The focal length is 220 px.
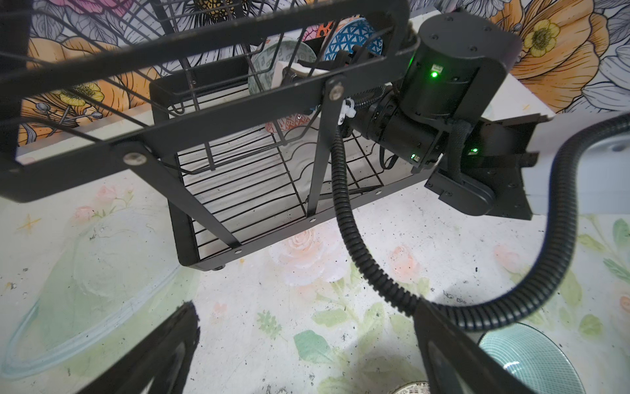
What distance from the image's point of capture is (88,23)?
0.305m

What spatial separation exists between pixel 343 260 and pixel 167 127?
274 mm

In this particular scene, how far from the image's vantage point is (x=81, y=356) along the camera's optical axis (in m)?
0.259

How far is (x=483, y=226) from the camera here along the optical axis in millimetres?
345

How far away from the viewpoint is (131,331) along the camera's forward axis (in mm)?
271

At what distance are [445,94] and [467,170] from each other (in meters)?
0.069

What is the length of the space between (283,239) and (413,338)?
0.205 metres

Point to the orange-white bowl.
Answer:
[289,122]

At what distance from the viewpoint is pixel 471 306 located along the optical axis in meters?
0.098

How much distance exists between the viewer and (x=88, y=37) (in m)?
0.317

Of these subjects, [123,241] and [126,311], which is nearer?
[126,311]

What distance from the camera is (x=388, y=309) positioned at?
29.3 cm

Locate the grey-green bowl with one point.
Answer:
[261,65]

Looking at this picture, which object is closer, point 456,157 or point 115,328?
point 456,157

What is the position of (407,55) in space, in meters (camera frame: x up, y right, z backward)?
(0.068, 0.054, -0.119)

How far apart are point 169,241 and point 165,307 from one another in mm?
80

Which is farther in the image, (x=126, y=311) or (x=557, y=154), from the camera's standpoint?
(x=126, y=311)

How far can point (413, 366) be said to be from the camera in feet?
0.889

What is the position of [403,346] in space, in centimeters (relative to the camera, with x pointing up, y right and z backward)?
(-18.5, 12.1, -27.9)
